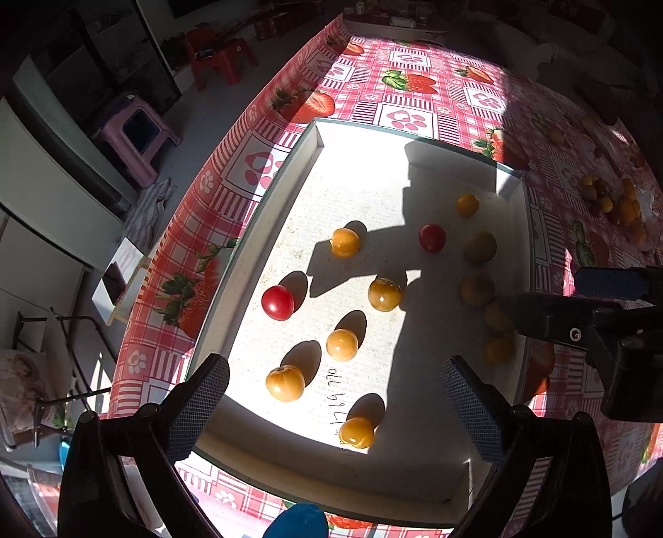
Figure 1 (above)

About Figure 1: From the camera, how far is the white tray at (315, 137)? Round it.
Approx. 22 centimeters
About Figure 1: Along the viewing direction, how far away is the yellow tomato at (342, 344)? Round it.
Approx. 15 centimeters
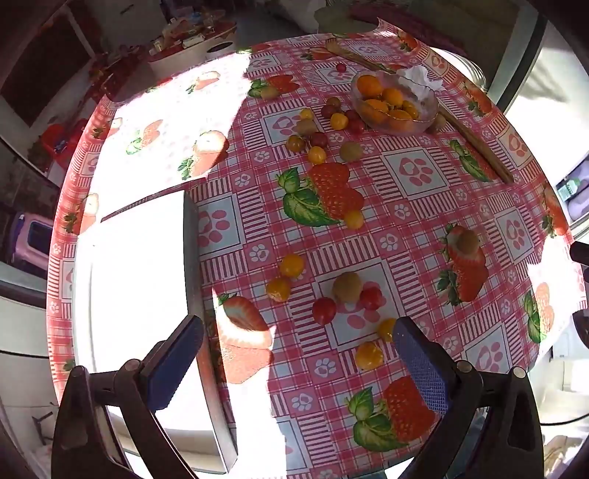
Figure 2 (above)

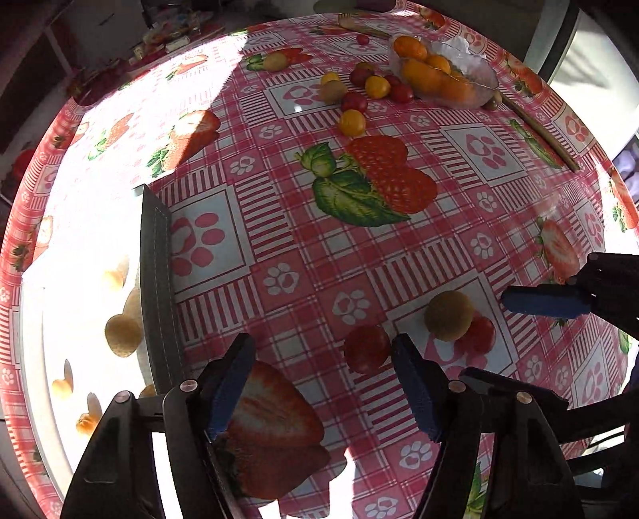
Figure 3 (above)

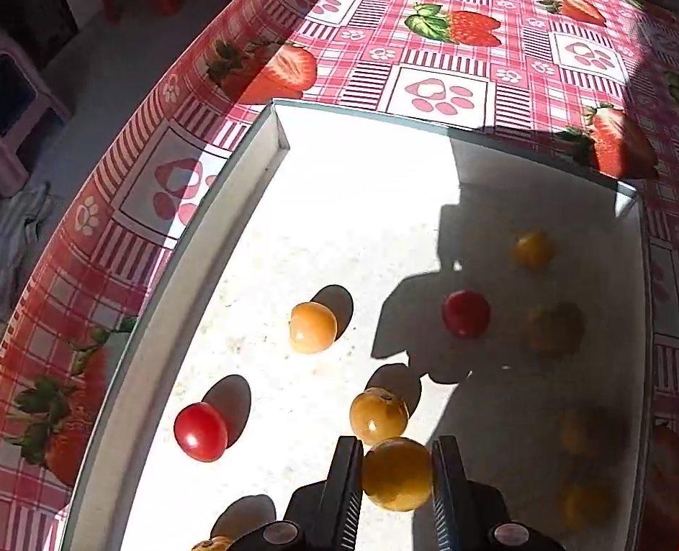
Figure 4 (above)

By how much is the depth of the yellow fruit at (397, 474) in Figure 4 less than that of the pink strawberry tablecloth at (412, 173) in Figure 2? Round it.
13 centimeters
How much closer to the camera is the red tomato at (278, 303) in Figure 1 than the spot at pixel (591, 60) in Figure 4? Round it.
15 centimeters
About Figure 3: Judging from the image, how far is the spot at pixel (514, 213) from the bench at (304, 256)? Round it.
Approx. 16 centimeters
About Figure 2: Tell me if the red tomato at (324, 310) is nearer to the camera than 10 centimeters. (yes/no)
No
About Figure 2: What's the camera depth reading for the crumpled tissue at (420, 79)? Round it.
Approx. 25 centimeters
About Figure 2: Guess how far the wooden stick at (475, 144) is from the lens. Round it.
Approx. 24 centimeters
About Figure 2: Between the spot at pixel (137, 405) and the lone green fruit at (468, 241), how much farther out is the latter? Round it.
Approx. 16 centimeters
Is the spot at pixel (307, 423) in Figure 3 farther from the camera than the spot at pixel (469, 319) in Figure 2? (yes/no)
No
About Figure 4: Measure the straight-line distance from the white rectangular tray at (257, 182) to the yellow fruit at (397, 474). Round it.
Approx. 18 centimeters
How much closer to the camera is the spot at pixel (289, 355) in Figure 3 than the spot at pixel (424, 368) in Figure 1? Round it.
4 centimeters
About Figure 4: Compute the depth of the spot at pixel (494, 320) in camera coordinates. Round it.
Approx. 19 centimeters
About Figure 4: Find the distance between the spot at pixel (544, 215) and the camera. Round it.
Approx. 22 centimeters
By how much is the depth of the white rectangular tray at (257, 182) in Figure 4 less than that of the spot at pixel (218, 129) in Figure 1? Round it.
86 centimeters
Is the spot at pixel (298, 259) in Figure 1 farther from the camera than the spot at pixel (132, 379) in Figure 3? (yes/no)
Yes
